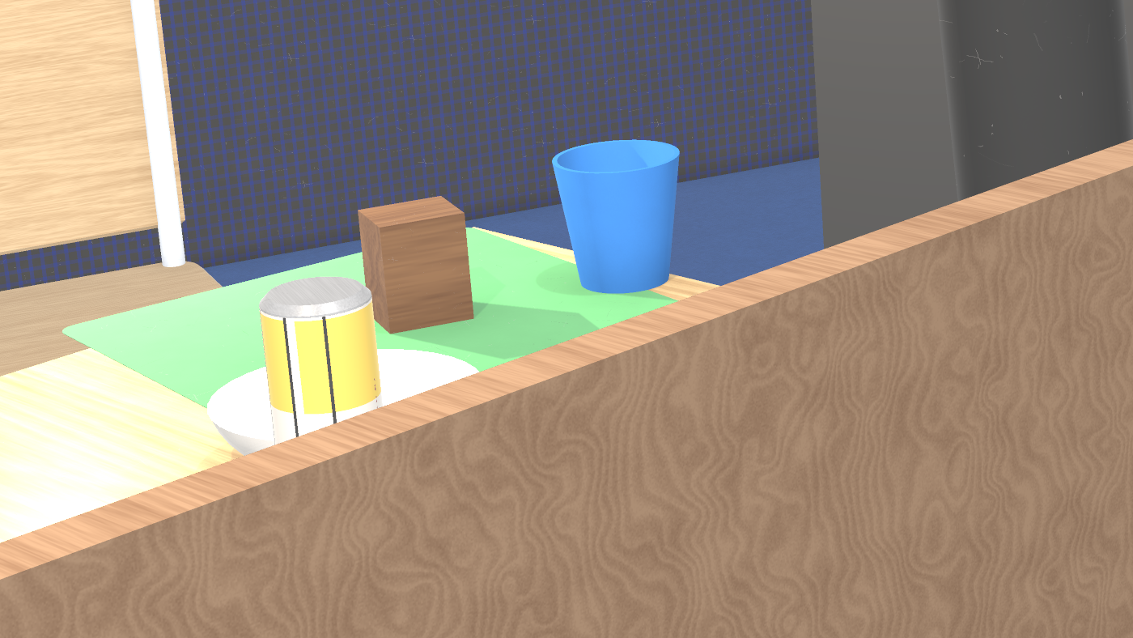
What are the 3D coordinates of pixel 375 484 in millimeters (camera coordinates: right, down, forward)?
(-48, 42, 750)

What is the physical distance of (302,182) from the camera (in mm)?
5236

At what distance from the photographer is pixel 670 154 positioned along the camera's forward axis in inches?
71.37

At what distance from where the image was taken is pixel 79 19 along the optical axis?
11.361 feet

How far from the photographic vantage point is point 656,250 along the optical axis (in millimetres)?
1796

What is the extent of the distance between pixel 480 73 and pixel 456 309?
3.565m

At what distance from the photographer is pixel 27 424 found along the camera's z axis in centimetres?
165.3

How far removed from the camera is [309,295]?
138.5 centimetres

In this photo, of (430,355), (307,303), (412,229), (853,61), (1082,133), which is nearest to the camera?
(1082,133)

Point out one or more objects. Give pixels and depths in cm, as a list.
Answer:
- cup (619, 212): 177.6 cm

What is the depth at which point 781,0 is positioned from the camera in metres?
5.489

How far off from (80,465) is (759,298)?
81.3 cm

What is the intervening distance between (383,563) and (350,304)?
625 millimetres

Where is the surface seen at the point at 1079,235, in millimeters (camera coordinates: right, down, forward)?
(161, -26, 927)

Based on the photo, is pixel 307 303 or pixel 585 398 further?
pixel 307 303

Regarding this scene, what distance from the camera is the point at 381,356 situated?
1.610 meters

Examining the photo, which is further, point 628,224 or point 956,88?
point 628,224

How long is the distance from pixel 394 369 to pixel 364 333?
224 mm
